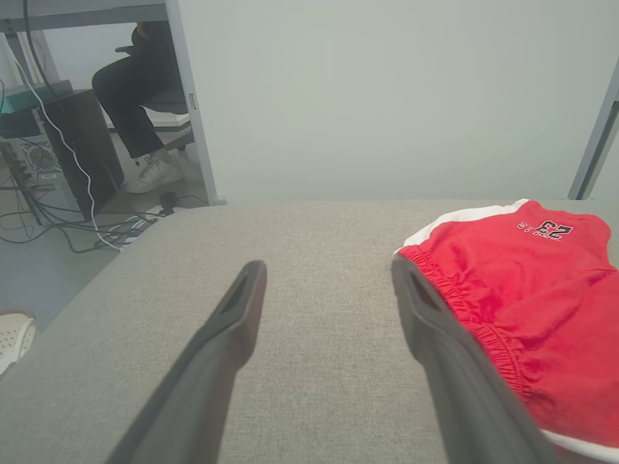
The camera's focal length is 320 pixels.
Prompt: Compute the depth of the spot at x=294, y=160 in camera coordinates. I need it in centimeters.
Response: It's about 82.1 centimeters away.

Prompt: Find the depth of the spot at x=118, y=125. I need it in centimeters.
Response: About 160.8 centimeters from the camera.

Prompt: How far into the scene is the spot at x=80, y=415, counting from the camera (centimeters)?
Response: It's roughly 24.7 centimeters from the lens.

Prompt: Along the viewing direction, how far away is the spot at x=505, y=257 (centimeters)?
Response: 34.0 centimeters, roughly.

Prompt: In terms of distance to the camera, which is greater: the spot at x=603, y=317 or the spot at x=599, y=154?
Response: The spot at x=599, y=154 is more distant.

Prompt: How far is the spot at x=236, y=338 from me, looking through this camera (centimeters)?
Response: Roughly 7.8 centimeters from the viewpoint.

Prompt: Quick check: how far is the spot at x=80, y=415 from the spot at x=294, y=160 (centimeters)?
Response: My estimate is 67.5 centimeters.

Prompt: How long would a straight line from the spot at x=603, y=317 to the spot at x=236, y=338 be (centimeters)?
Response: roughly 33.8 centimeters

